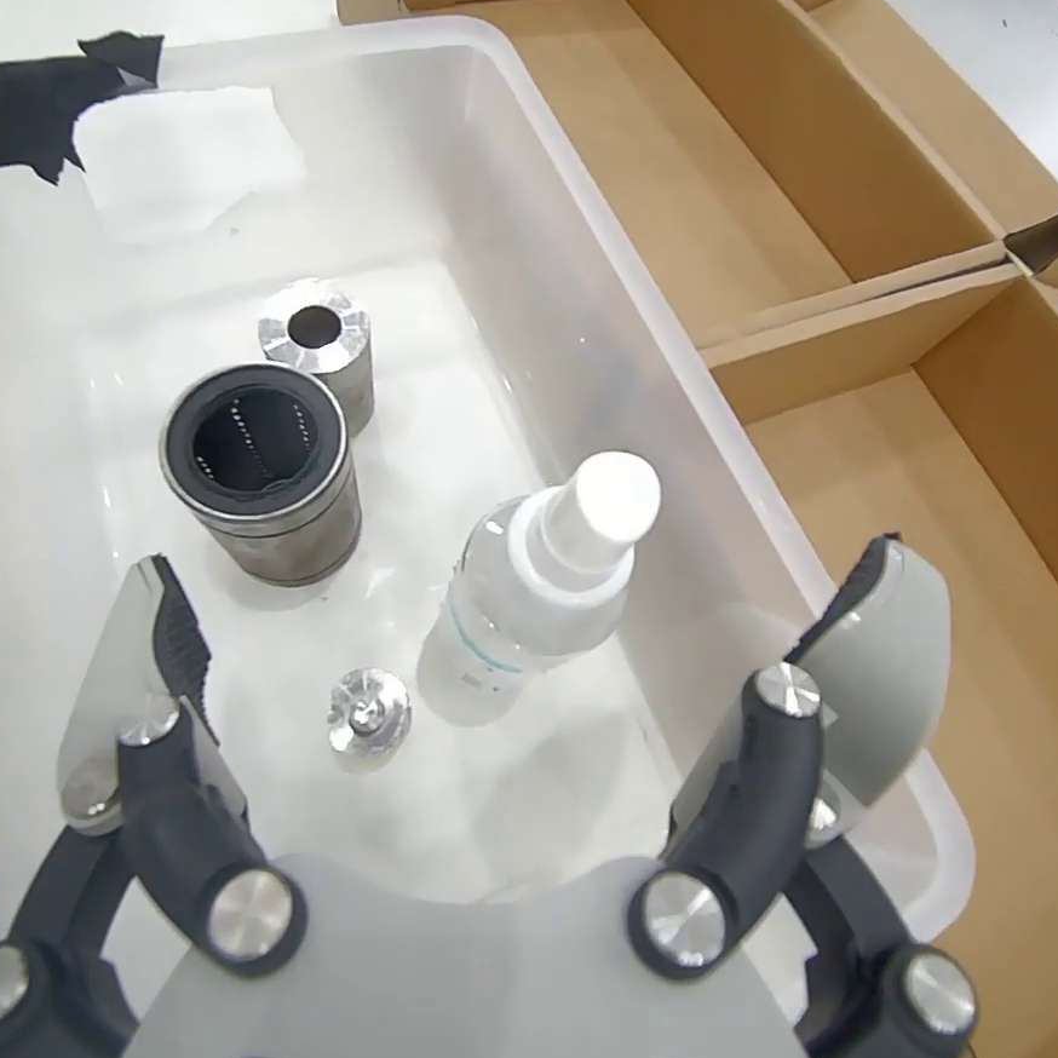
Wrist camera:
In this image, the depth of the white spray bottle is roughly 11 centimetres.
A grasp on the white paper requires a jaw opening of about 5 centimetres.
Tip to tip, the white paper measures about 7 centimetres.
